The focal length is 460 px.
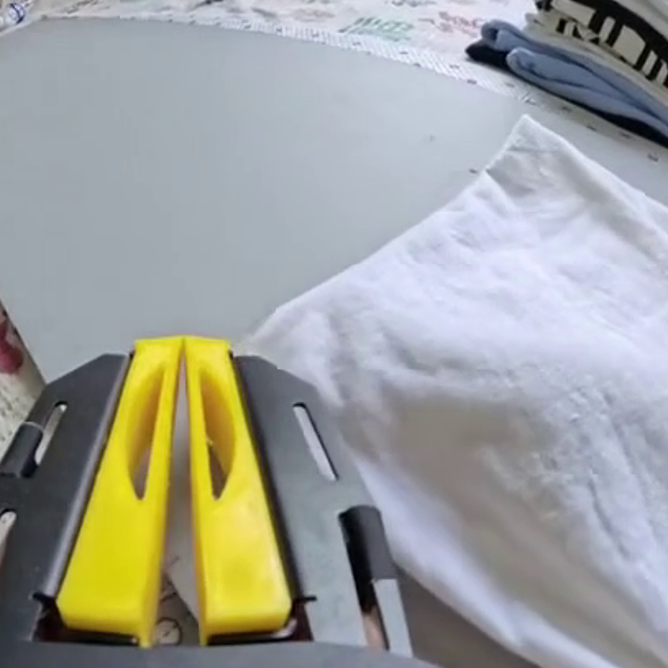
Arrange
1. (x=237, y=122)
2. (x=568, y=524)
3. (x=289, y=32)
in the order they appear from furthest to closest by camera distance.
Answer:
(x=289, y=32)
(x=237, y=122)
(x=568, y=524)

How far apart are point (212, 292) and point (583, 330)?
0.214m

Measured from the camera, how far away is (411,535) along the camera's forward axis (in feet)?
0.591

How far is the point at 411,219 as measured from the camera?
343 mm

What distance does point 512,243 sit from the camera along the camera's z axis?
0.276 meters

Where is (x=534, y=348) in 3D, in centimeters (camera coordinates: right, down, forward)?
(9.1, 0.6, 20.6)

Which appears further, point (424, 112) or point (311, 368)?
point (424, 112)

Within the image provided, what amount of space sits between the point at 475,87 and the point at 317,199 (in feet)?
1.056

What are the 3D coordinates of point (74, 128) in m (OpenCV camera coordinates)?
(-0.304, -0.261, 0.473)

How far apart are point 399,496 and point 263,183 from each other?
0.919 ft

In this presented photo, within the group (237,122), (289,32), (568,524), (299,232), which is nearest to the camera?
(568,524)

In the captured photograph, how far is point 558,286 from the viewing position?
24.7cm

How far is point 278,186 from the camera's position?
370 mm

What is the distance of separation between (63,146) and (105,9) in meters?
1.082

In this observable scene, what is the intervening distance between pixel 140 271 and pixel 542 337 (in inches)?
9.97

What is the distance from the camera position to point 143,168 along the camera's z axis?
1.304ft

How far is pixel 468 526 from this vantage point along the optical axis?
179mm

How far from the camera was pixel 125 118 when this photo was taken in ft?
1.570

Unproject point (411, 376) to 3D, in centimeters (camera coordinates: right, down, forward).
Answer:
(3.3, 1.7, 19.7)

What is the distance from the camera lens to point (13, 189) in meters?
0.385

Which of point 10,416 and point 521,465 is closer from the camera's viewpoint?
point 521,465

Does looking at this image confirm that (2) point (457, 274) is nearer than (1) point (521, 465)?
No

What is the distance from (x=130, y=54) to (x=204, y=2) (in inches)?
16.19
